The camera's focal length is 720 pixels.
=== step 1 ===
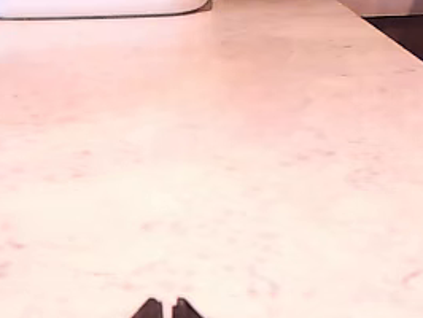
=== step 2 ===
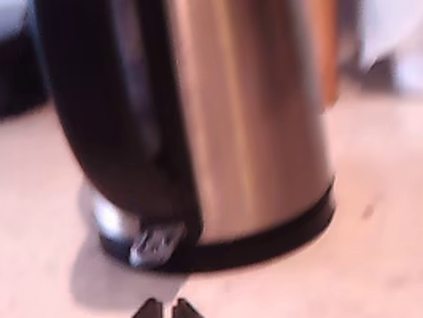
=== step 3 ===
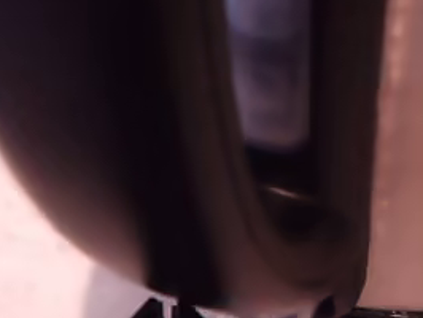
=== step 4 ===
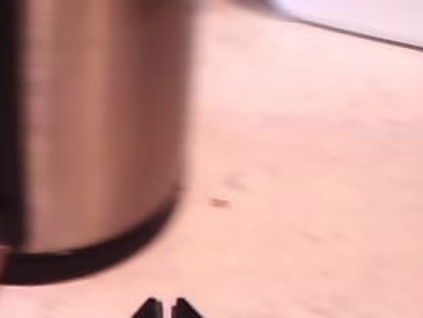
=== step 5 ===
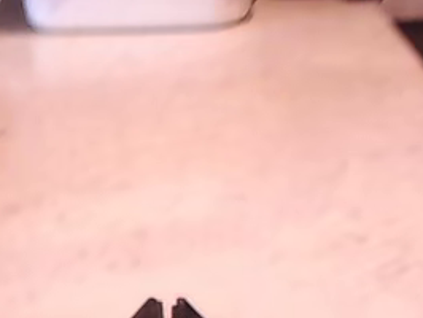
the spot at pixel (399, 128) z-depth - 42cm
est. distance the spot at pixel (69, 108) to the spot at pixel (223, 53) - 14cm
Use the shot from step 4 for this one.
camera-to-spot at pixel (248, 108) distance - 46cm
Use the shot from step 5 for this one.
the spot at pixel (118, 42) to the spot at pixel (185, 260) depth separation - 26cm
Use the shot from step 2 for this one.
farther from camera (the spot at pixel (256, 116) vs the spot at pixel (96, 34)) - the spot at pixel (256, 116)
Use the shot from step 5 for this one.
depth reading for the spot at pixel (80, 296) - 29cm
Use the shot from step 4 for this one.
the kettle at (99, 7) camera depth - 25cm
